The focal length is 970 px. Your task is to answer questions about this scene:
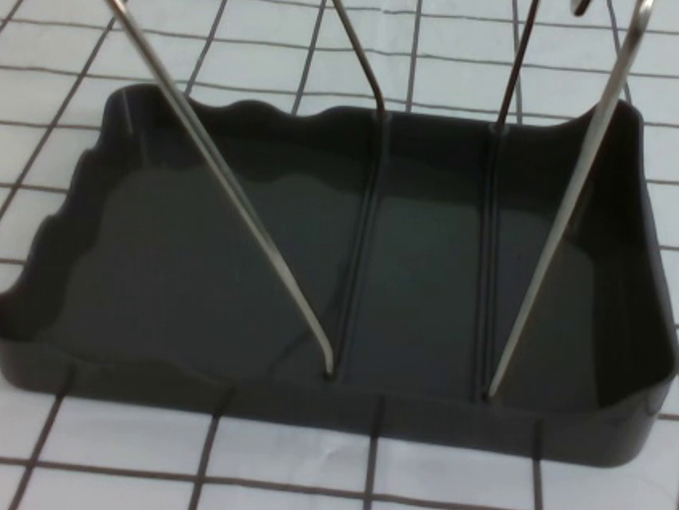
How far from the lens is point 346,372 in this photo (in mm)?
318

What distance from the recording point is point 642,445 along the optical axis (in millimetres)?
300

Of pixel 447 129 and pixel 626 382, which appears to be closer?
pixel 626 382

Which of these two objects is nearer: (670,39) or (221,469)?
(221,469)

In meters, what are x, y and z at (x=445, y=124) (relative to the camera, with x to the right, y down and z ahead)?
(0.042, -0.052, 0.385)

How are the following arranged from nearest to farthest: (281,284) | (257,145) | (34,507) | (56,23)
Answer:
(34,507) < (281,284) < (257,145) < (56,23)

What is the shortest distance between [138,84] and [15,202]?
0.227 ft

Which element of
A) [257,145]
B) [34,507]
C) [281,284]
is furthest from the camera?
[257,145]

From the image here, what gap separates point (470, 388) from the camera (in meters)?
0.315

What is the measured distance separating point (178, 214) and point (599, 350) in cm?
16.2

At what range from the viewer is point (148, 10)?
0.476 meters

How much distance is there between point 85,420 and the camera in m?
0.303

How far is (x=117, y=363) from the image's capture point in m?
0.293

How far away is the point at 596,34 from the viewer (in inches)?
18.83

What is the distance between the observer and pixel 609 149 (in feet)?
1.268

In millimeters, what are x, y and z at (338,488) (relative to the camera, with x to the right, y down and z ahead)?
(0, 69, 290)

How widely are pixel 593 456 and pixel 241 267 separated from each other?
138mm

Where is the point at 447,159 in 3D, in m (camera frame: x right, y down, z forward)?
(0.044, -0.039, 0.391)

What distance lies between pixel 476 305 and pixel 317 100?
0.447 ft

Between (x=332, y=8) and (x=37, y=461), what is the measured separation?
0.920 feet

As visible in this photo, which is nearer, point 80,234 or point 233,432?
point 233,432

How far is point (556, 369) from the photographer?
32.2cm

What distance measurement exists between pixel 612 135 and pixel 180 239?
177 mm
